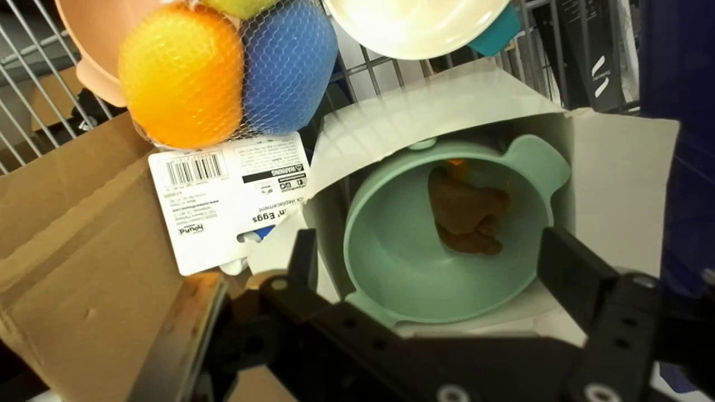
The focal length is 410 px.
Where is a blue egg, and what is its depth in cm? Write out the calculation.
Location: (290, 67)
Edge pixels: (245, 67), (333, 67)
Apparent size = 333 - 245 = 88 px
Actual size ≈ 5.6 cm
Depth = focal length * actual size / apparent size = 410 * 5.6 / 88 = 26.1 cm
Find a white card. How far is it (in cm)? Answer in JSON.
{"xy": [212, 196], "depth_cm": 26.1}
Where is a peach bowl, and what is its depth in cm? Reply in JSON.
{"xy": [101, 28], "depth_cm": 28.6}
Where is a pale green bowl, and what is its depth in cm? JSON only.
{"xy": [402, 246], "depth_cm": 28.7}
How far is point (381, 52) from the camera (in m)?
0.26
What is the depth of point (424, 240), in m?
0.28
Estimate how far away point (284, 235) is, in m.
0.23
